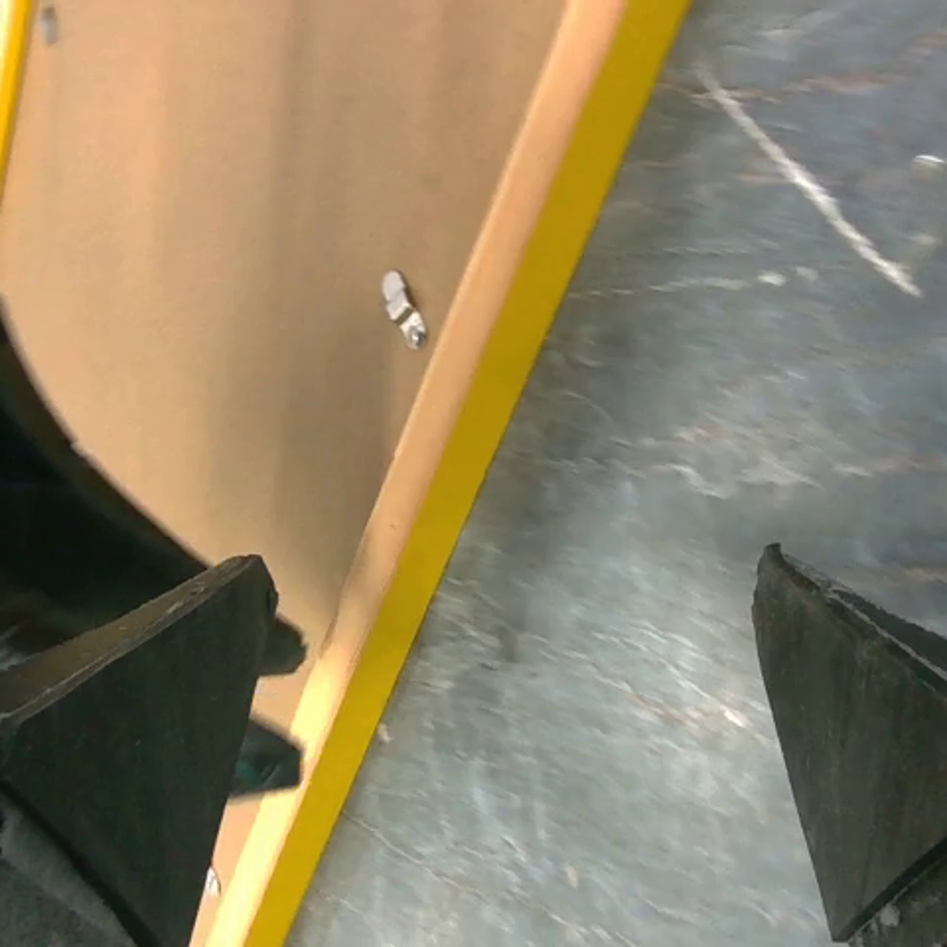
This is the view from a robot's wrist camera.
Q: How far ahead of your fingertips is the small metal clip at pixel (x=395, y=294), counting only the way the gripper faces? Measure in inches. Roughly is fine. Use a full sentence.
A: The along-axis distance from the fingertips to the small metal clip at pixel (x=395, y=294) works out to 4 inches.
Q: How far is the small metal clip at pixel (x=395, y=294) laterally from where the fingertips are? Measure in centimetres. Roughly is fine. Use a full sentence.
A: The lateral move that lines the hand up with the small metal clip at pixel (x=395, y=294) is 3 centimetres left.
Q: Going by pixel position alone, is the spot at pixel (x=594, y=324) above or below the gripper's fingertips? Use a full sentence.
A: The spot at pixel (x=594, y=324) appears above the gripper's fingertips in the frame.
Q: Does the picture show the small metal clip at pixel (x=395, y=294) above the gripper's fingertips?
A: Yes.
